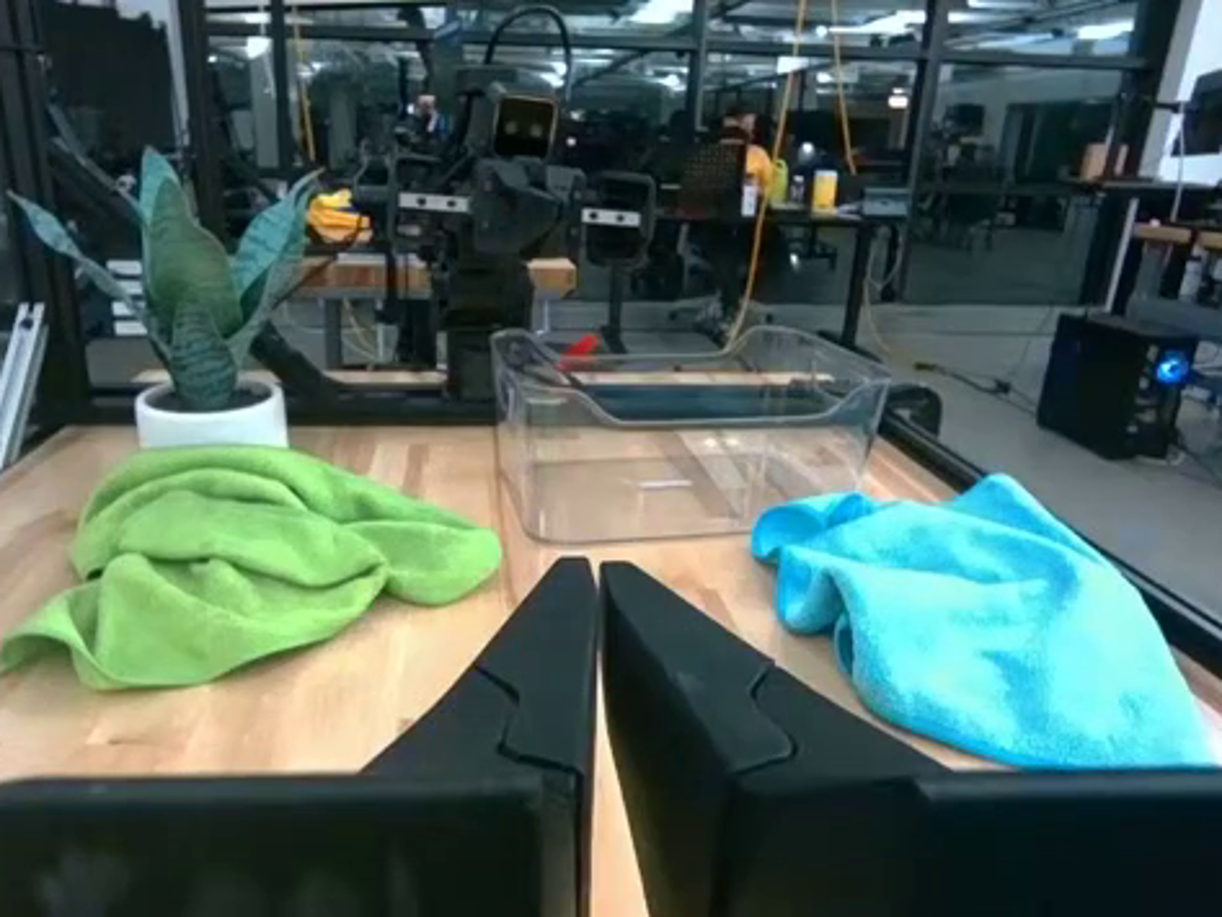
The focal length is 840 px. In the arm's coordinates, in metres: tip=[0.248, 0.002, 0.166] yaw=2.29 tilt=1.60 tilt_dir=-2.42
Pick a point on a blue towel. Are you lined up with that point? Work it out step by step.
Blue towel: at (995, 605)
Where the gripper would land, going straight down: below the picture
Error right in the picture ≈ 0.230 m
Error up in the picture ≈ 0.287 m
Picture right, in the arm's axes = (cos(yaw), sin(yaw)) = (cos(2.29), sin(2.29)) = (-0.659, 0.752)
Picture up, in the arm's axes = (-sin(yaw), cos(yaw)) = (-0.752, -0.659)
Move = error right * picture right + error up * picture up = 0.230 * (-0.659, 0.752) + 0.287 * (-0.752, -0.659) = (-0.367, -0.016) m
Target = tip + move = (0.248, 0.002) + (-0.367, -0.016) = (-0.119, -0.014) m
Length of the move = sqrt((-0.367)^2 + (-0.016)^2) = 0.367 m
Lined up (within 0.02 m)? 0.367 >= 0.02, so no
